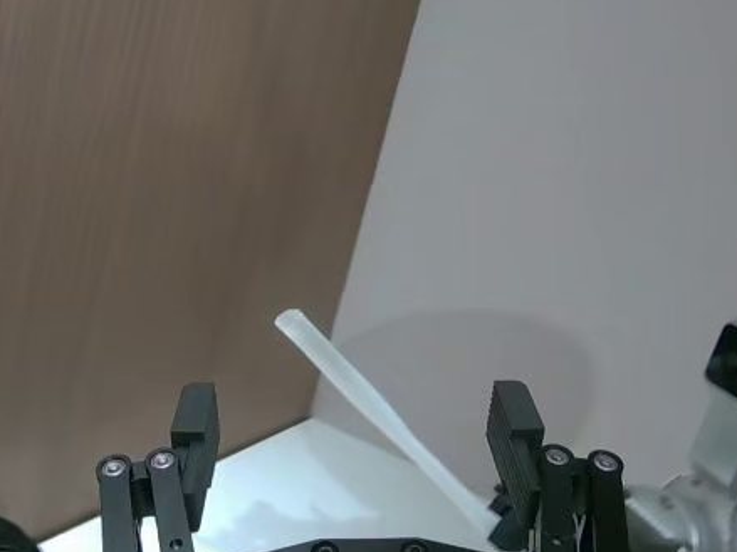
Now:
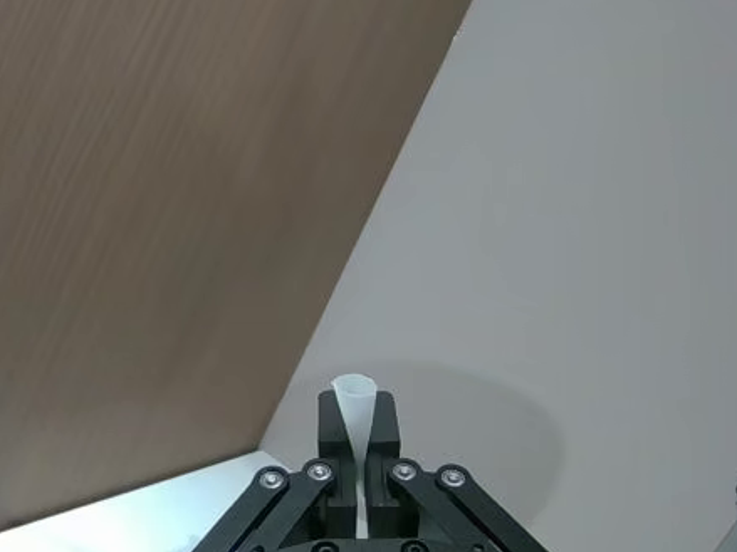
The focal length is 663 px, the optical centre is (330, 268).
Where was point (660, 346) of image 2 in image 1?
[666, 256]
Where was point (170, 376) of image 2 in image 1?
[210, 364]
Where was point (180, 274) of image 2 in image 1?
[199, 270]
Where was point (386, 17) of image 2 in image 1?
out of view
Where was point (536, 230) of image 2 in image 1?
[529, 167]
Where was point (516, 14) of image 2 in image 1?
out of view
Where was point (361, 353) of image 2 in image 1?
[388, 312]
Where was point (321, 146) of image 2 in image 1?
[309, 128]
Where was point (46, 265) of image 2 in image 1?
[76, 285]
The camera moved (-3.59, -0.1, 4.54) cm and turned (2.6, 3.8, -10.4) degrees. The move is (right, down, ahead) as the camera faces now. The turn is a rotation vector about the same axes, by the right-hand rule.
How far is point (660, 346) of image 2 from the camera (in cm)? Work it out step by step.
Match in image 1: (666, 256)
Lens distortion: small
Without the rotation = (666, 256) rotated by (-2.6, -3.8, 10.4) degrees = (607, 341)
Disparity in x = 607 − 660 = -53 px
Pixels from centre = 607 − 330 = 277 px
Depth = (focal length × move right − pixels from centre × move ahead) ÷ disparity = (663 × (-3.59) − 277 × 4.54) ÷ (-53) = (-2380.17 − 1257.58) ÷ (-53) = -3637.75 ÷ (-53) = 68.6 cm
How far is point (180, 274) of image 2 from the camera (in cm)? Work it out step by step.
Match in image 1: (199, 270)
Lens distortion: small
Without the rotation = (199, 270) rotated by (-2.6, -3.8, 10.4) degrees = (152, 272)
Disparity in x = 152 − 180 = -28 px
Pixels from centre = 152 − 330 = -178 px
Depth = (focal length × move right − pixels from centre × move ahead) ÷ disparity = (663 × (-3.59) − (-178) × 4.54) ÷ (-28) = (-2380.17 − (-808.12)) ÷ (-28) = -1572.05 ÷ (-28) = 56.1 cm
